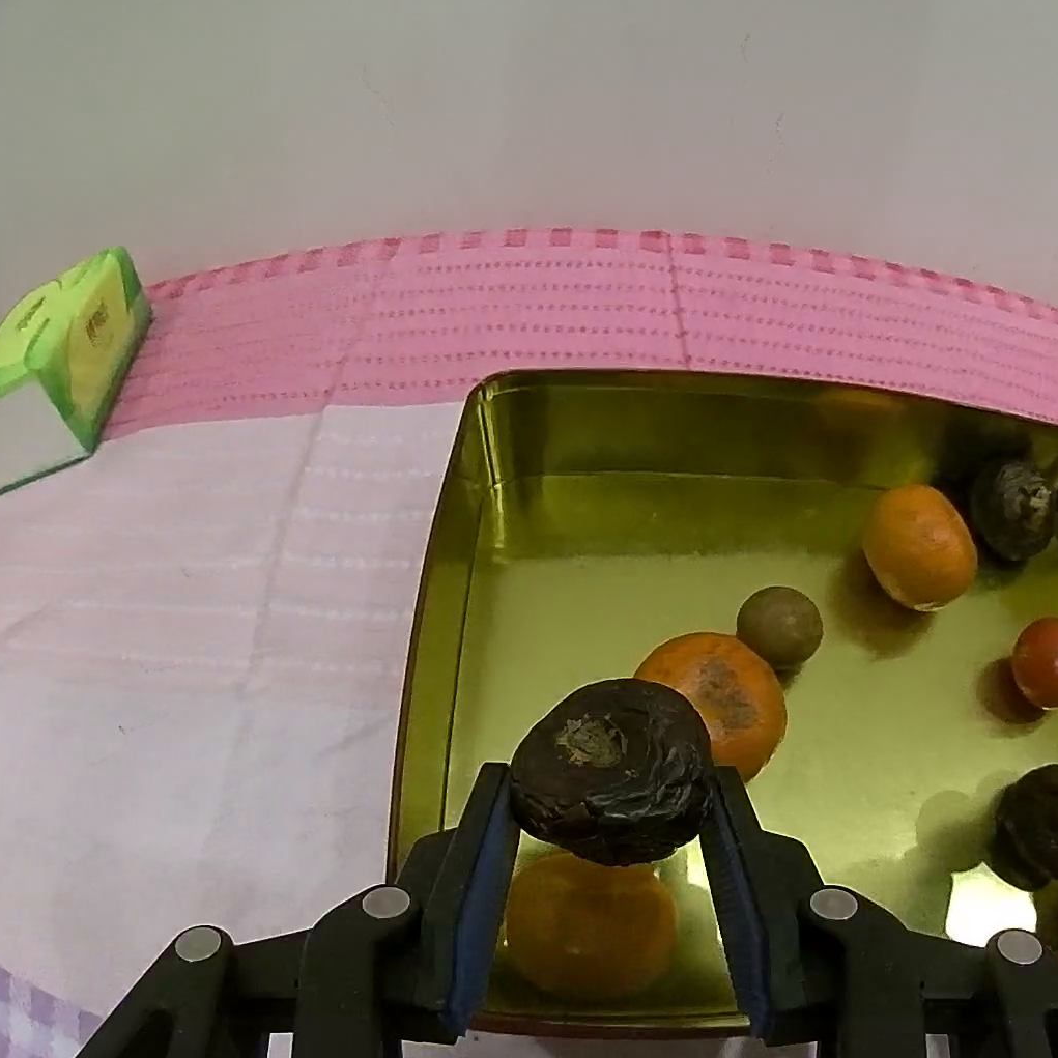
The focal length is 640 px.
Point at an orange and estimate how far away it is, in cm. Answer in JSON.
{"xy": [733, 688], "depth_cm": 15.1}
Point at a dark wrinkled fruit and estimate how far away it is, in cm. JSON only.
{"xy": [611, 776], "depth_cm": 10.5}
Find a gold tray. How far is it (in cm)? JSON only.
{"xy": [611, 515], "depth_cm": 21.8}
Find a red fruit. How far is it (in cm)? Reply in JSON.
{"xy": [1055, 664], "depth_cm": 16.6}
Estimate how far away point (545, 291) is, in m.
0.292
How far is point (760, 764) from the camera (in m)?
0.154
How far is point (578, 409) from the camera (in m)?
0.197
